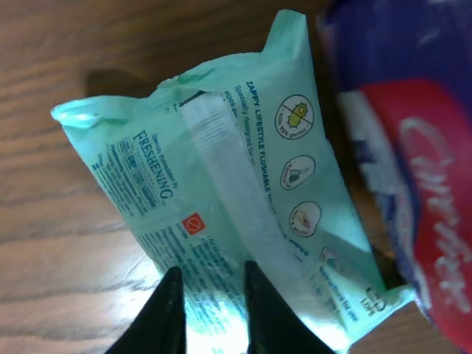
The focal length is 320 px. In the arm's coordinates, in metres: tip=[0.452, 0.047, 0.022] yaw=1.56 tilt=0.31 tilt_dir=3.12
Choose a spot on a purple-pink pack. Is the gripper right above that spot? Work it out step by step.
Purple-pink pack: at (426, 54)
Spot straight below the gripper: (205, 279)
Error right in the image ≈ 0.045 m
Error up in the image ≈ 0.062 m
Image right, in the arm's axes = (cos(yaw), sin(yaw)) = (cos(1.56), sin(1.56)) = (0.011, 1.000)
Image up, in the arm's axes = (-sin(yaw), cos(yaw)) = (-1.000, 0.011)
Move = error right · image right + error up · image up = 0.045 · (0.011, 1.000) + 0.062 · (-1.000, 0.011) = (-0.062, 0.046) m
New position = tip + move = (0.452, 0.047) + (-0.062, 0.046) = (0.390, 0.093) m
Length of the move = √((-0.062)² + 0.046²) = 0.077 m
Lined up (within 0.02 m)? 0.077 ≥ 0.02, so no
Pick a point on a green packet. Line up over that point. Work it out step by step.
Green packet: at (206, 156)
Spot straight below the gripper: (205, 279)
Error right in the image ≈ 0.001 m
Error up in the image ≈ 0.040 m
Image right, in the arm's axes = (cos(yaw), sin(yaw)) = (cos(1.56), sin(1.56)) = (0.011, 1.000)
Image up, in the arm's axes = (-sin(yaw), cos(yaw)) = (-1.000, 0.011)
Move = error right · image right + error up · image up = 0.001 · (0.011, 1.000) + 0.040 · (-1.000, 0.011) = (-0.040, 0.001) m
New position = tip + move = (0.452, 0.047) + (-0.040, 0.001) = (0.412, 0.048) m
Length of the move = √((-0.040)² + 0.001²) = 0.040 m
Lined up already (within 0.02 m)? 0.040 ≥ 0.02, so no
